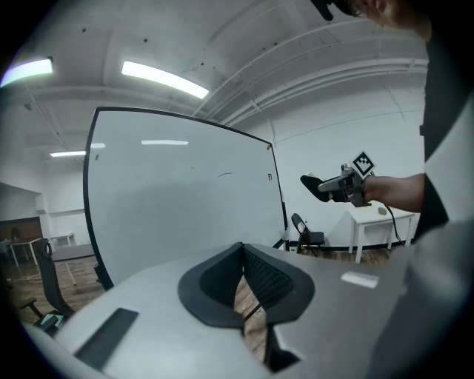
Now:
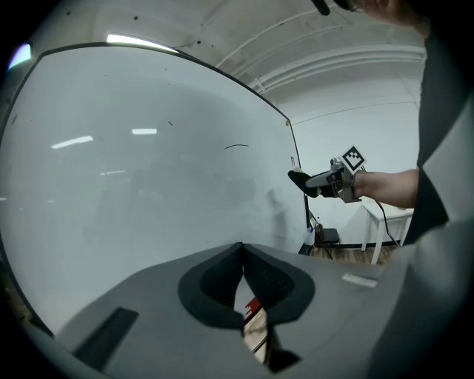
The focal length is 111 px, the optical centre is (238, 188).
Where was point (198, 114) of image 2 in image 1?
[204, 160]
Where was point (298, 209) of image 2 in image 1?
[273, 212]
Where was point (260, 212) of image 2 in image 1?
[238, 210]
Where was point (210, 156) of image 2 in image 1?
[210, 181]
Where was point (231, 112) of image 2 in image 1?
[222, 154]
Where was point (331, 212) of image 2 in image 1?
[319, 216]
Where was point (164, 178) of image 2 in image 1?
[191, 192]
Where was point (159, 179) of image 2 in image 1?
[189, 193]
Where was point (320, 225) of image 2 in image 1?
[306, 228]
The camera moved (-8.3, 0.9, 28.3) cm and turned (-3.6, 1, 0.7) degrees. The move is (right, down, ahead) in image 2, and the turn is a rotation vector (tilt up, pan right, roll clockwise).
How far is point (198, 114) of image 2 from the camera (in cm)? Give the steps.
Match in image 1: (204, 160)
Lens distortion: too large to triangulate
Depth by eye ~ 23.1 cm
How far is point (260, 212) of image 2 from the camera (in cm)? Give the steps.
Match in image 1: (238, 210)
Lens distortion: small
With the camera's turn undone = (238, 210) rotated by (3.6, -1, -0.7) degrees = (236, 203)
Shift in x = 236 - 260 = -24 px
Pixels from centre = 236 - 238 = -2 px
Depth = (focal length * move right - pixels from centre * move ahead) / shift = (111 * (-8.3) - (-2) * 28.3) / (-24) = (-921.3 - (-56.6)) / (-24) = -864.7 / (-24) = 36.0 cm
